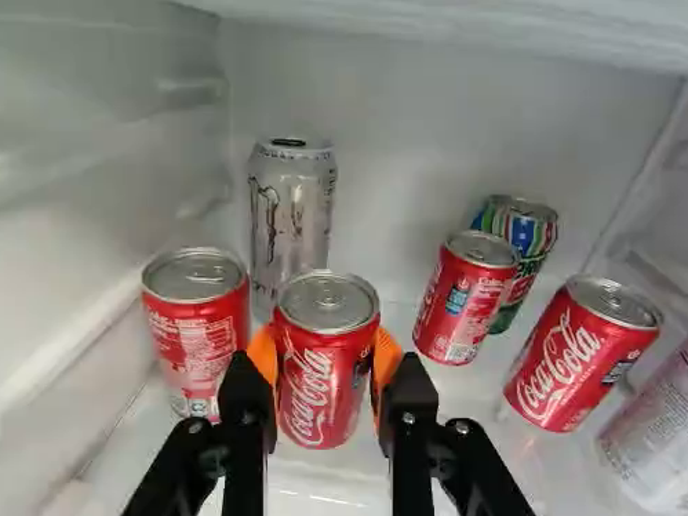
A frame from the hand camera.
Operator: Someone behind the camera has a finger on the small red metal can near column 327, row 315. Should I tell them to slide it right or left to reach the green can near column 523, row 221?
Robot: right
Operator: If a cloth is pulled across the picture starting from the left edge, which gets covered first: the green can near column 523, row 221 or the small red metal can near column 327, row 315?
Robot: the small red metal can
Operator: Suppose a radar at the camera lens pinged once. Would the echo off the small red metal can near column 327, row 315 arrive before the echo off the green can near column 523, row 221?
Robot: yes
